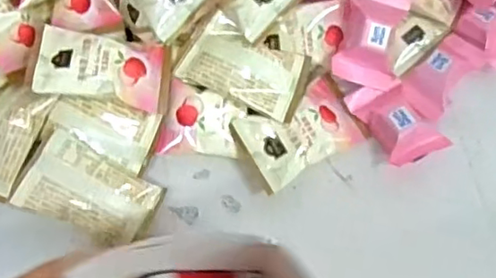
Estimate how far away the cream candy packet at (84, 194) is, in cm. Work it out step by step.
Endpoints: (29, 162), (143, 227)
Real size ~ 6.7 cm
Size in pixels = sqrt((143 - 29)**2 + (227 - 162)**2) = 131 px
Focal length ~ 610 px
Depth = focal length * real size / size in pixels = 610 * 6.7 / 131 = 31.2 cm
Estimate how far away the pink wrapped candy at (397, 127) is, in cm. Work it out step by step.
Endpoints: (361, 89), (418, 161)
Real size ~ 5.1 cm
Size in pixels = sqrt((418 - 361)**2 + (161 - 89)**2) = 92 px
Depth = focal length * real size / size in pixels = 610 * 5.1 / 92 = 33.8 cm
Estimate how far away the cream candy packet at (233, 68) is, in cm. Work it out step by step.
Endpoints: (192, 42), (300, 97)
Real size ~ 6.5 cm
Size in pixels = sqrt((300 - 192)**2 + (97 - 42)**2) = 121 px
Depth = focal length * real size / size in pixels = 610 * 6.5 / 121 = 32.8 cm
